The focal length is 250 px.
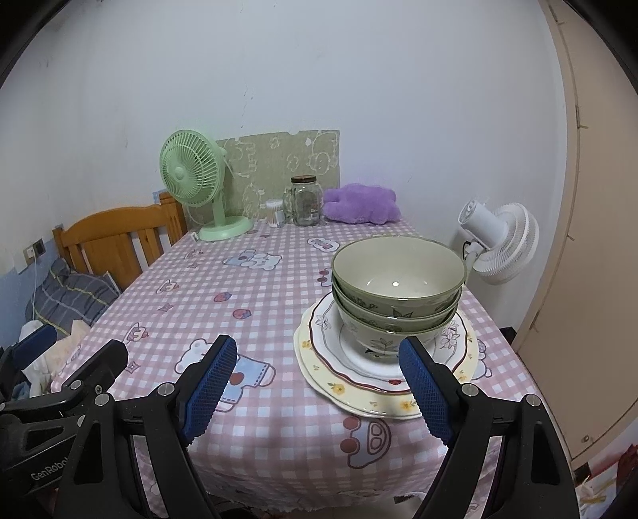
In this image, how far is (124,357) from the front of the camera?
0.350 feet

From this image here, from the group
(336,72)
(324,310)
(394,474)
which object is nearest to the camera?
(394,474)

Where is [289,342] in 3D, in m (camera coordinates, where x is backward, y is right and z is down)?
(-0.314, -0.036, 0.090)

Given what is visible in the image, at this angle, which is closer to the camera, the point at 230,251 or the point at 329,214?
the point at 230,251

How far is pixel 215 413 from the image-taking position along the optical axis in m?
0.217

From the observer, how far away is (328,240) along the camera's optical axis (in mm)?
604

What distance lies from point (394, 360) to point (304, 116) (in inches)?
27.92

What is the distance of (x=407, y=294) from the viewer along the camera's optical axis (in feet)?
0.846

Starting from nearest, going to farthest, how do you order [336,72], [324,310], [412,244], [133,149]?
[412,244]
[324,310]
[336,72]
[133,149]

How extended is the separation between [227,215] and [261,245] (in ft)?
0.972

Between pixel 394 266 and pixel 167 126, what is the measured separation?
2.842 feet

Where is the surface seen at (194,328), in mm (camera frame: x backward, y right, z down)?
(-339, -188, 84)

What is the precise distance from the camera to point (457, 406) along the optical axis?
2.56 inches

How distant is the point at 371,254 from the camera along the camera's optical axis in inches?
10.51

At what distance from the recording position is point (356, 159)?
71.2 cm

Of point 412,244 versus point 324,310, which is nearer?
point 412,244

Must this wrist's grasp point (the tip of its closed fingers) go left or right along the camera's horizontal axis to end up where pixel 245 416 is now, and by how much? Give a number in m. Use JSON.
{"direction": "left", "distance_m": 0.076}

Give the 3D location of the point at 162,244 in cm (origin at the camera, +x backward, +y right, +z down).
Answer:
(-84.1, -61.9, -11.6)

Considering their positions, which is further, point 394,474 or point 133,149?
point 133,149

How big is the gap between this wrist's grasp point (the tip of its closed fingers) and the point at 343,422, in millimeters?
139

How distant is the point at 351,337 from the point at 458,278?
14.1 cm

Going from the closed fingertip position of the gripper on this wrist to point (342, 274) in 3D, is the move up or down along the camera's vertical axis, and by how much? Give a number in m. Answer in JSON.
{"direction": "up", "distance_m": 0.036}

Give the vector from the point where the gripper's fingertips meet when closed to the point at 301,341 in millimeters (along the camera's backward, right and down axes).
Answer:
(-131, -18, 36)

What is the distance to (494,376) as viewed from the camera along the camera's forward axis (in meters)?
0.227

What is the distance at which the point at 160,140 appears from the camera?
2.123 ft

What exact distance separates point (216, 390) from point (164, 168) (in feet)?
2.149

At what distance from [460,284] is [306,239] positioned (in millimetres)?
477
